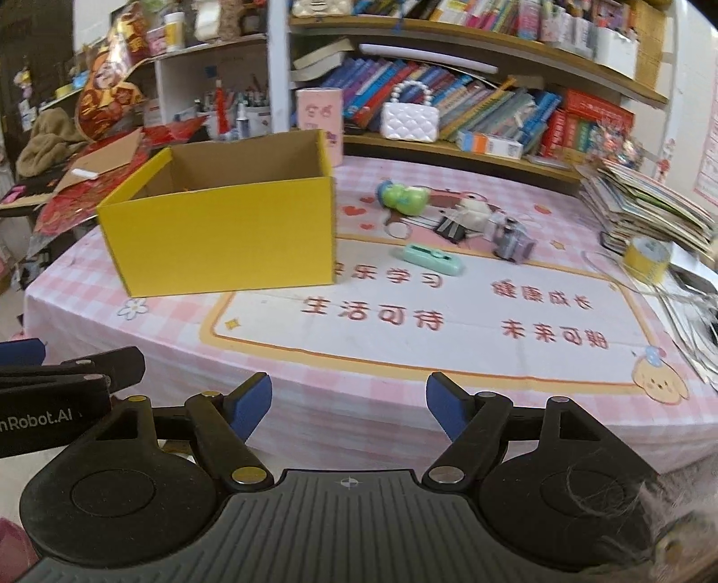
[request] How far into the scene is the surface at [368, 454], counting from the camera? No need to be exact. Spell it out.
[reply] twenty-eight centimetres
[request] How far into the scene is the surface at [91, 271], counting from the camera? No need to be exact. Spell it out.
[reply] thirty-six centimetres
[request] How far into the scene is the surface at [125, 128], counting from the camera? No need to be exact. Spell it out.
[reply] eighty-five centimetres
